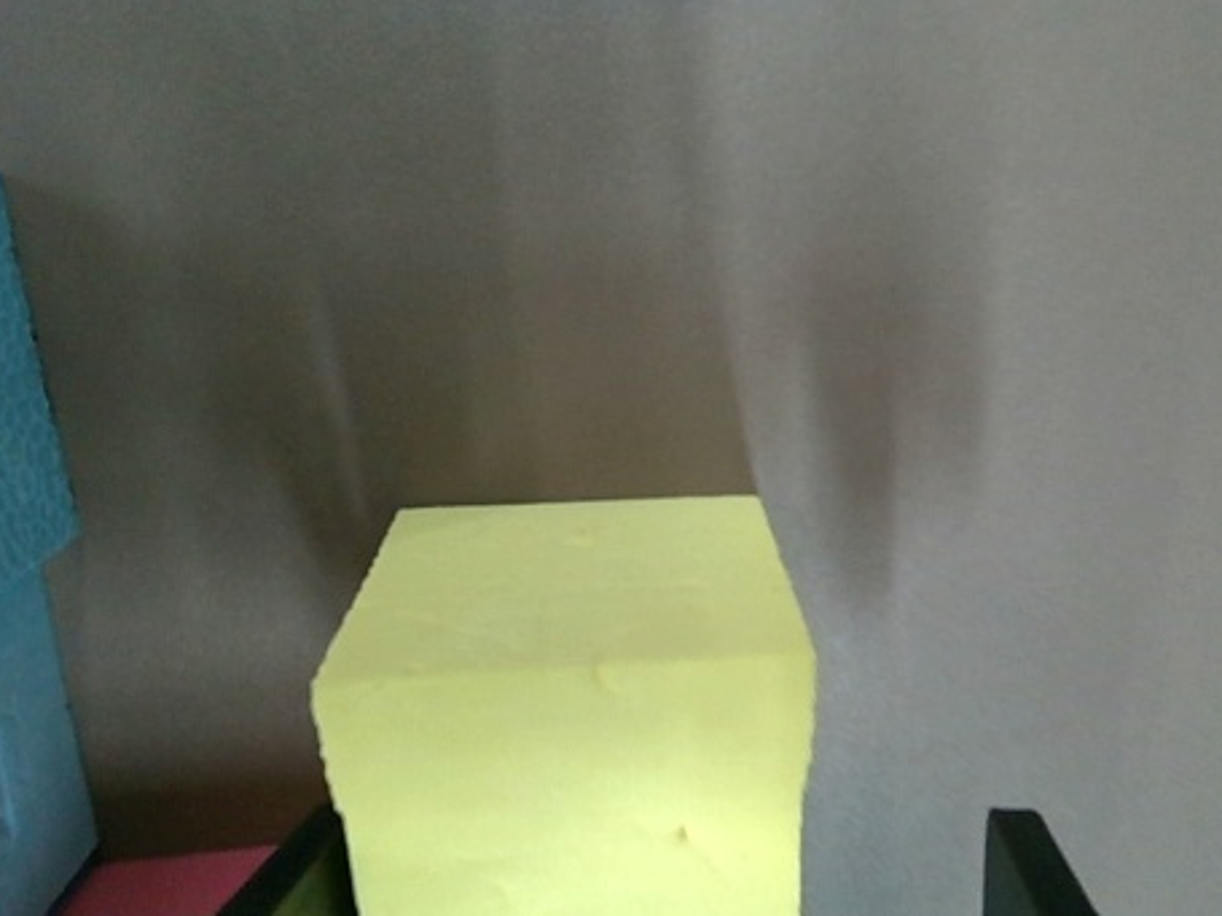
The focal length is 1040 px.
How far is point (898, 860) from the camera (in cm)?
21.2
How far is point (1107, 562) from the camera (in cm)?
19.6
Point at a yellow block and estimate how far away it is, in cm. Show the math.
Location: (570, 774)
Edges: (334, 801), (801, 801)
Size in pixels = 801 - 334 = 467 px
Physical size ≈ 5.7 cm
Distance = focal length · physical size / size in pixels = 1040 · 5.7 / 467 = 12.7 cm
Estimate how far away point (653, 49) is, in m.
0.16
